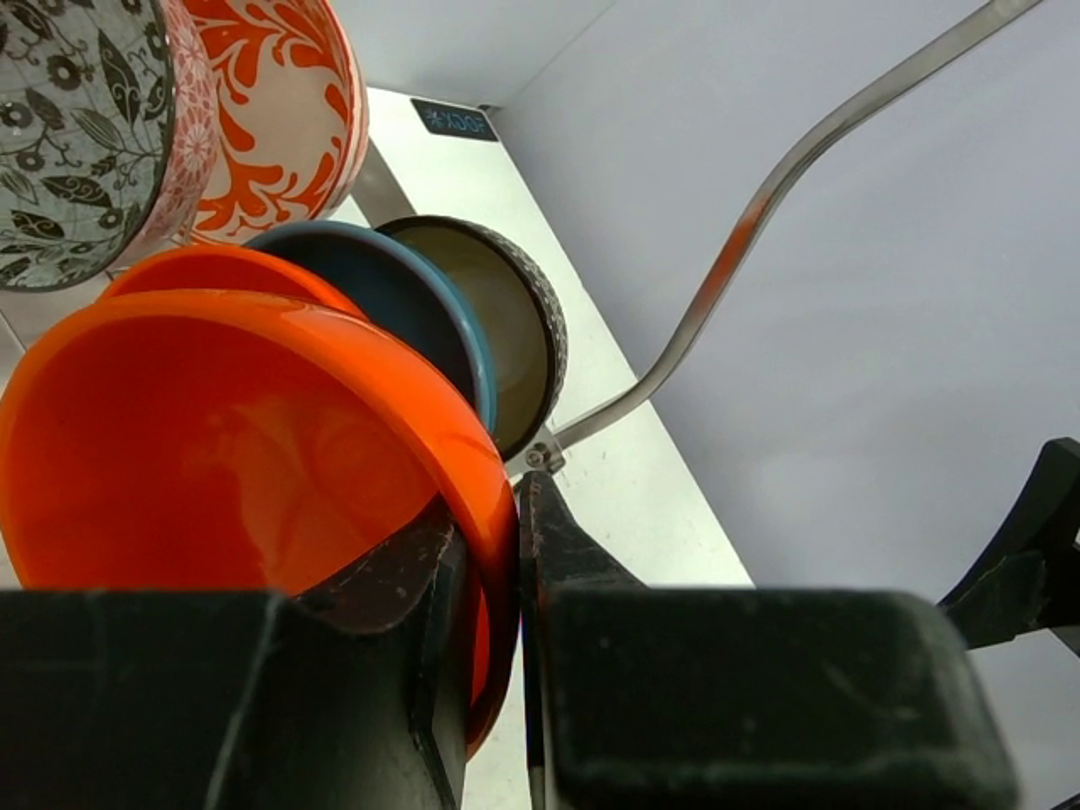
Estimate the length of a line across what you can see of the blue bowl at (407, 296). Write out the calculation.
Physical size ≈ 8.0 cm
Edge pixels: (298, 223), (493, 371)
Apparent size = √((493 - 298)² + (371 - 223)²) = 245 px
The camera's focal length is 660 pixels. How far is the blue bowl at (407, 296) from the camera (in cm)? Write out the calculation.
Depth = focal length × physical size / apparent size = 660 × 8.0 / 245 = 21.6 cm
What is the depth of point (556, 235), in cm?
67.8
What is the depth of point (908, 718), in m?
0.031
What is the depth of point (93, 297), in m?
0.273
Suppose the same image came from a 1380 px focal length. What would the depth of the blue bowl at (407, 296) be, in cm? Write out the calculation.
Depth = focal length × physical size / apparent size = 1380 × 8.0 / 245 = 45.1 cm
